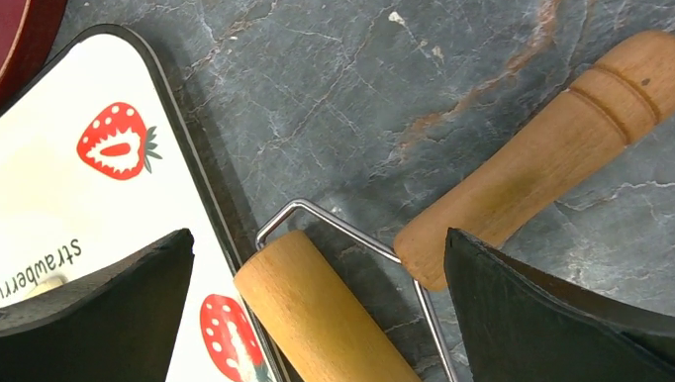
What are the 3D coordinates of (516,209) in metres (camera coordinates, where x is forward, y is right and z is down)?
(0.151, 0.062, 0.006)

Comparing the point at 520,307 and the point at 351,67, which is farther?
the point at 351,67

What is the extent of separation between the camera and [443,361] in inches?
6.83

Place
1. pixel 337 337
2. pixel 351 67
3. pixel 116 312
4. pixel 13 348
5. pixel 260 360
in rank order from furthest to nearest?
1. pixel 260 360
2. pixel 351 67
3. pixel 337 337
4. pixel 116 312
5. pixel 13 348

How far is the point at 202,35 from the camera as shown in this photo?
0.227 m

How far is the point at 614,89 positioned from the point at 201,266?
8.04 inches

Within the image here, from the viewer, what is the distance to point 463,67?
18.1cm

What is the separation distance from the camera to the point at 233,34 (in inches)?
8.65

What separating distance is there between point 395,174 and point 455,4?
2.99 inches

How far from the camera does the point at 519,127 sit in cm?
17.5

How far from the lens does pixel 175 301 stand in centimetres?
12.9

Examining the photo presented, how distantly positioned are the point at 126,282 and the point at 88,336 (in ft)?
0.056

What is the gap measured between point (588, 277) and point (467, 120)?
3.08 inches

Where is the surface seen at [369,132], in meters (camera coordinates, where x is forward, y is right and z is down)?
(0.198, 0.015, -0.027)

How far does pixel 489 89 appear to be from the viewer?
17.8cm

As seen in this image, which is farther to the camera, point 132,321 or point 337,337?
point 337,337

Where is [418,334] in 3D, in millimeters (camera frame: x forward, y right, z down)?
(198, 37, 66)

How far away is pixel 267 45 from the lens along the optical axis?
213 mm

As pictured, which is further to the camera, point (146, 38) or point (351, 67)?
point (146, 38)

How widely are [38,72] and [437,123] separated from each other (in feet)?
0.858

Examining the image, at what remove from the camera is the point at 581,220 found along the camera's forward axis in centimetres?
17.0

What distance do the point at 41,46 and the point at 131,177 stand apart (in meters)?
0.107

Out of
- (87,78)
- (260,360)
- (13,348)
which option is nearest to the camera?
(13,348)
